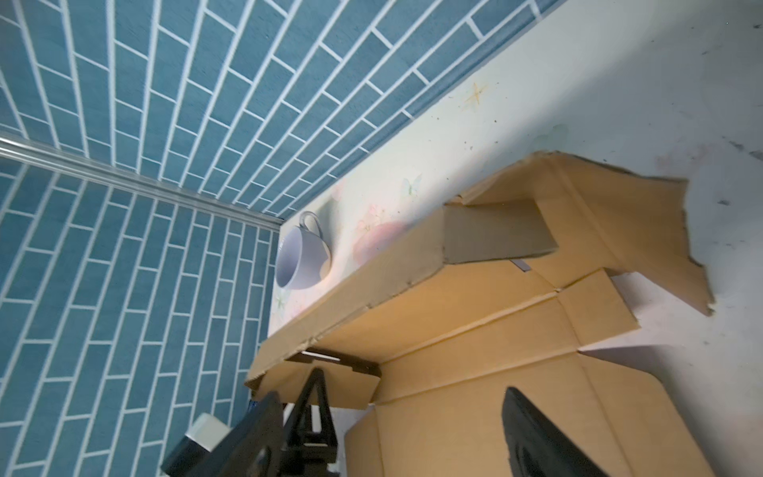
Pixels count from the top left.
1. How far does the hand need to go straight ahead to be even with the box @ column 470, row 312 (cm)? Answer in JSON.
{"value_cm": 15.6}
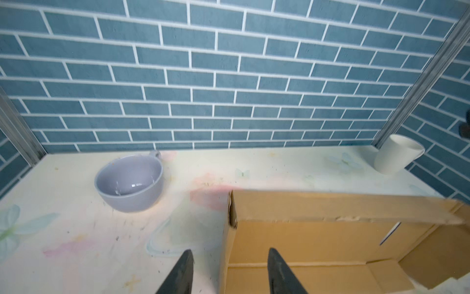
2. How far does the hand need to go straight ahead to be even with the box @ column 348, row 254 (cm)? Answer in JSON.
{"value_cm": 12.8}
